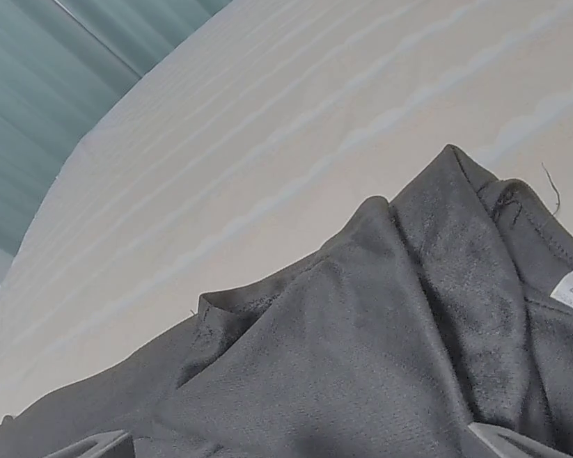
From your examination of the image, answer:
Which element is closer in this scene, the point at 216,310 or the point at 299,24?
the point at 216,310

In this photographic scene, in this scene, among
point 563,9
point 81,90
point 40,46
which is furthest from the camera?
point 81,90

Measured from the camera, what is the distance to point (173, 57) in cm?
108.7

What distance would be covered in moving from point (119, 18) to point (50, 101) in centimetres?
55.4

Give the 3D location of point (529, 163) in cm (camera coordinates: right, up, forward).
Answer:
(12.4, 3.5, 16.3)

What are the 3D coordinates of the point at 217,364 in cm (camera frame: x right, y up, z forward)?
(-3.5, -6.7, 17.1)

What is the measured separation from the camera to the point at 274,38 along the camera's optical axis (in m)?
0.512

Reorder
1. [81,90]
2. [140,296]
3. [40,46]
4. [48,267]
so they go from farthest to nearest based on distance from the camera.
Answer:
1. [81,90]
2. [40,46]
3. [48,267]
4. [140,296]

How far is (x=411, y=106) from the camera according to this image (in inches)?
9.48

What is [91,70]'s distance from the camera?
147.9cm

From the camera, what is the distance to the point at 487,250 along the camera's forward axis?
12.9 centimetres

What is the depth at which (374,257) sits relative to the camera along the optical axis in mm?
154

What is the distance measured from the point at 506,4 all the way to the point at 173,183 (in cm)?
38.1

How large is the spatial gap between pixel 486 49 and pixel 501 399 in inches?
9.44

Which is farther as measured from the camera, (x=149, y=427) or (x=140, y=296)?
(x=140, y=296)

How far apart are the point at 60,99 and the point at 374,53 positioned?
1.768 metres

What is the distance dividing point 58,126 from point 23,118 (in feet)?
0.633

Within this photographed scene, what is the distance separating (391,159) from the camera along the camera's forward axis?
22.4 cm

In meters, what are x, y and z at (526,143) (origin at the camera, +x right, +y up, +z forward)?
(0.127, 0.047, 0.170)

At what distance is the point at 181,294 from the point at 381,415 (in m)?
0.204

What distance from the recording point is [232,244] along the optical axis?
274 millimetres

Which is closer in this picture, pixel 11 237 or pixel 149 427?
pixel 149 427

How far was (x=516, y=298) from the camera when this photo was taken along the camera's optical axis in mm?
113
